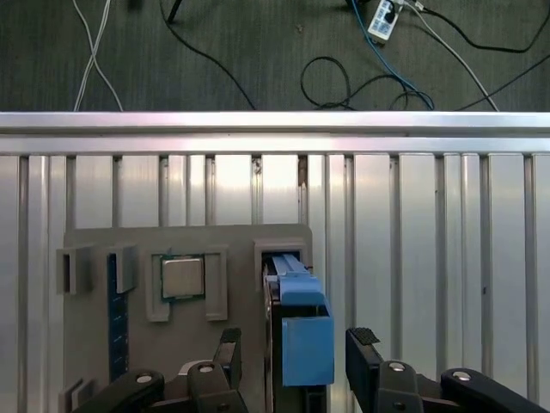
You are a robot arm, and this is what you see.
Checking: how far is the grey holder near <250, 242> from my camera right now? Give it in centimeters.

28.3

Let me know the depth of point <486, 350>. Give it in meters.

0.295

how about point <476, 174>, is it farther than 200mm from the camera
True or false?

true

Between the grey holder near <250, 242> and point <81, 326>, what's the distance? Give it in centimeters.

15.8

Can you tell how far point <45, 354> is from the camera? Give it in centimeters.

28.8

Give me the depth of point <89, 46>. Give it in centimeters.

113.6

